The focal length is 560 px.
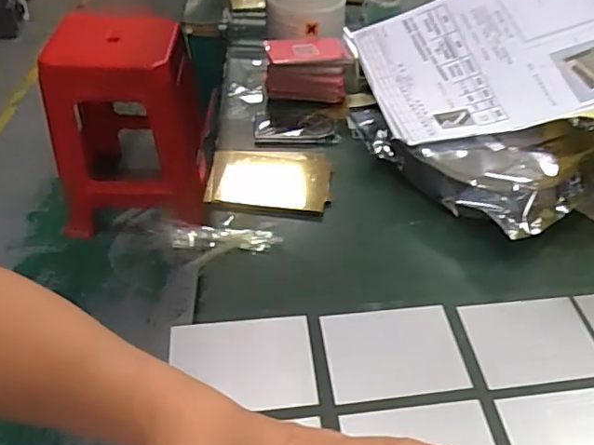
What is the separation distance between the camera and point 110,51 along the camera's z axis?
1461mm

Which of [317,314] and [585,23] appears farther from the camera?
[585,23]

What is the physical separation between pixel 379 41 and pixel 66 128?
107.1cm

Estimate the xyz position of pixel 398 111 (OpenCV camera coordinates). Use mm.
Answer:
(106, -112, 580)

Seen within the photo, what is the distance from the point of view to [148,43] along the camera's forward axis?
1450 millimetres

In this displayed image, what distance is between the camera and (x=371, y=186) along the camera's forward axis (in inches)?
21.78

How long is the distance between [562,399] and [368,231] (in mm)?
219

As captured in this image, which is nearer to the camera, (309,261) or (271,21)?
(309,261)

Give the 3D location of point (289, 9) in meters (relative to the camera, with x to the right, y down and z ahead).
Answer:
(-0.004, -0.242, 0.684)

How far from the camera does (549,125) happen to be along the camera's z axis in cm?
54.4

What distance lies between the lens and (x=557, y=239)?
496 mm

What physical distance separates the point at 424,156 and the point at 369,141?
0.266 ft

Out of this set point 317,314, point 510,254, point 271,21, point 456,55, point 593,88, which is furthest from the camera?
point 271,21

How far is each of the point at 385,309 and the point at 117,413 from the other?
0.23m

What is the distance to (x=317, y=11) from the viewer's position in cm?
67.2

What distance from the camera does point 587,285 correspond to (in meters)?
0.45

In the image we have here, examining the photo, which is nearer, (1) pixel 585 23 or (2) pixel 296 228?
(2) pixel 296 228

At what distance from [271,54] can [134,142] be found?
128.2 cm

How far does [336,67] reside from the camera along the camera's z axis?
644 millimetres

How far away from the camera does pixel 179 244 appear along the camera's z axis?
1.58m

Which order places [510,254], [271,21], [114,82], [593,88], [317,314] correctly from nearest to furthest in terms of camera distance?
[317,314], [510,254], [593,88], [271,21], [114,82]

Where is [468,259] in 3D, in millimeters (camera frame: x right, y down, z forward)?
(151, 33, 474)

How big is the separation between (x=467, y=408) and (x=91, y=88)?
127.0 cm
